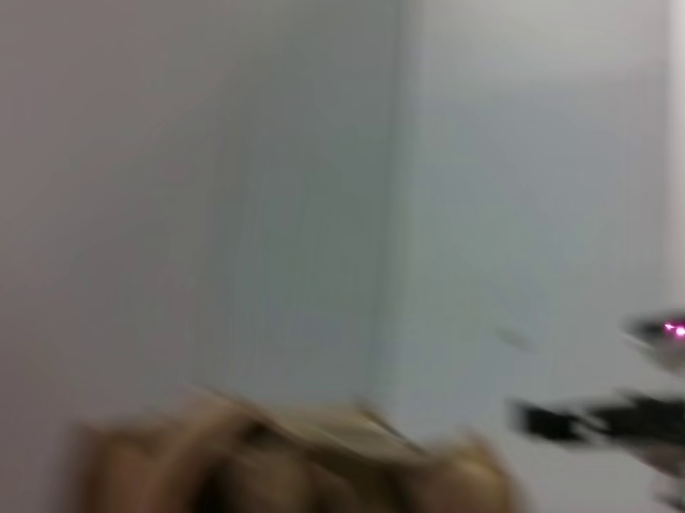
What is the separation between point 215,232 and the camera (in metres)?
0.726

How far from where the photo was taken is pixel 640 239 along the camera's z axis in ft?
2.788

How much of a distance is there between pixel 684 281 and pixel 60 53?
0.755 meters

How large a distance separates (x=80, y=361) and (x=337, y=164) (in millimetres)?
429

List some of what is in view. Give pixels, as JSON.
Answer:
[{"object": "bag", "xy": [300, 460]}]

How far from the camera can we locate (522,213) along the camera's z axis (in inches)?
35.40

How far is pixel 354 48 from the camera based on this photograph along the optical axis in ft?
2.981

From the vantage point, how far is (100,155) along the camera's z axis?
2.010ft

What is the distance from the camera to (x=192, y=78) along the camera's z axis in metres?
0.696

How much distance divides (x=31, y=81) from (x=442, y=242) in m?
0.575

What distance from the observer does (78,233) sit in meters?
0.597

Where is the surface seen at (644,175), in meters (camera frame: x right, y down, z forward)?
(0.401, -0.109, 0.854)

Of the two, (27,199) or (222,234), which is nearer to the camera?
(27,199)

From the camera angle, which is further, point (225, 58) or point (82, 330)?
point (225, 58)

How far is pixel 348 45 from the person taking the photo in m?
0.898

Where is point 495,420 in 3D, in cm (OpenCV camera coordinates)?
(21.7, 22.0, 89.0)

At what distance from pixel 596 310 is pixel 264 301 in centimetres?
43.3

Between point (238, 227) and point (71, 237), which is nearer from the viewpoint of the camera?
point (71, 237)
